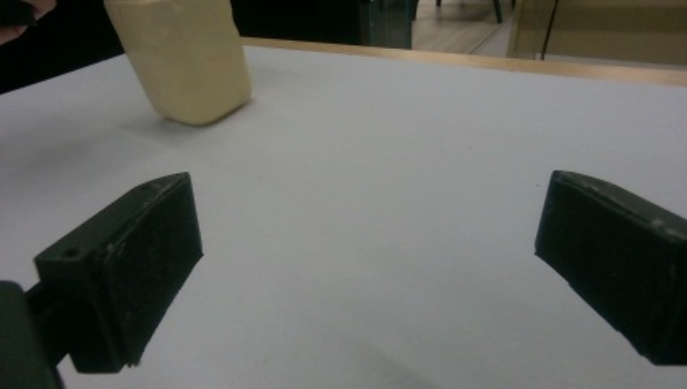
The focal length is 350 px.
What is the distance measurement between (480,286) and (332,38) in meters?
1.540

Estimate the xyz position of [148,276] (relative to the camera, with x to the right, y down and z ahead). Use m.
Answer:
(-0.039, 0.016, 0.070)

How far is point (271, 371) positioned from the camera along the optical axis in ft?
0.480

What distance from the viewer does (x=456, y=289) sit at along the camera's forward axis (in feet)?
0.549

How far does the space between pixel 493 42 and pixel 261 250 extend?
2.943 m

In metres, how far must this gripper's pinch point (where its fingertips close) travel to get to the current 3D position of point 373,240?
0.089

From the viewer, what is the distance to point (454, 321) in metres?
0.155

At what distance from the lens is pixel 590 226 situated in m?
0.071

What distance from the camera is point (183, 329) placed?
16.7 cm

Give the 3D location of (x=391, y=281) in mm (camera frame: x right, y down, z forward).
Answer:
(24, 43, 176)

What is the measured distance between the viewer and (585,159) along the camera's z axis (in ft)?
0.769

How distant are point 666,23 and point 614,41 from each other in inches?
5.19

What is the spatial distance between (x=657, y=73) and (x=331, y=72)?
35.2cm

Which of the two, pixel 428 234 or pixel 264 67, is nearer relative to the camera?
pixel 428 234

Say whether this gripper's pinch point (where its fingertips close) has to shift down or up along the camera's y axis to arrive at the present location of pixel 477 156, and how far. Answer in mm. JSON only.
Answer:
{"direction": "up", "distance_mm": 34}

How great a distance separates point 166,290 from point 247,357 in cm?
9.2

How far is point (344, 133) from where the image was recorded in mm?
300

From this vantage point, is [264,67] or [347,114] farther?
[264,67]

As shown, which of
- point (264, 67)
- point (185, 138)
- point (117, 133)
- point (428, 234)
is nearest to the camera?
point (428, 234)

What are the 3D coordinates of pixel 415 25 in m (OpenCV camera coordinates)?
(0.669, -1.557, 3.232)

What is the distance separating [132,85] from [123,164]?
22.8 cm

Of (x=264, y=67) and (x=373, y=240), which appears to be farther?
(x=264, y=67)

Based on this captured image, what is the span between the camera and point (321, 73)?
0.423 metres

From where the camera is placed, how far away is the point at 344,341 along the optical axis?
0.503ft

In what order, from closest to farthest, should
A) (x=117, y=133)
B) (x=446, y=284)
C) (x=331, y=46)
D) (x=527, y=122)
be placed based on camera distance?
(x=446, y=284) → (x=527, y=122) → (x=117, y=133) → (x=331, y=46)

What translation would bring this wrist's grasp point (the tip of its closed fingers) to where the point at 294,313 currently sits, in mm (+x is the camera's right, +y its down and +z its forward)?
(-32, 50, 55)

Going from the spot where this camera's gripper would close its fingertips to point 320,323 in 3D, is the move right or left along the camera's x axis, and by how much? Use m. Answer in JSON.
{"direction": "left", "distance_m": 0.019}
